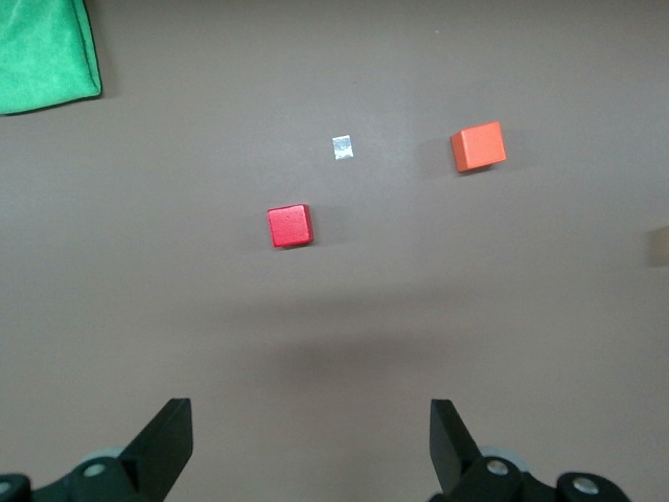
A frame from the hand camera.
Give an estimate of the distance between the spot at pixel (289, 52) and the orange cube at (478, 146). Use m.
Straight-line distance, the spot at pixel (289, 52) to the orange cube at (478, 146): 0.279 m.
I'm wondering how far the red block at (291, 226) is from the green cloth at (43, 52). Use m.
The red block at (291, 226) lies at a distance from the green cloth at (43, 52) of about 0.388 m.
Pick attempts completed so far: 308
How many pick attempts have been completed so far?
308 pick attempts
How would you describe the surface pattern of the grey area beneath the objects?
The grey surface is plain, with soft shadows and faint reflections.
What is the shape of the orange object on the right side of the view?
Cube
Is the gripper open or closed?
It is open.
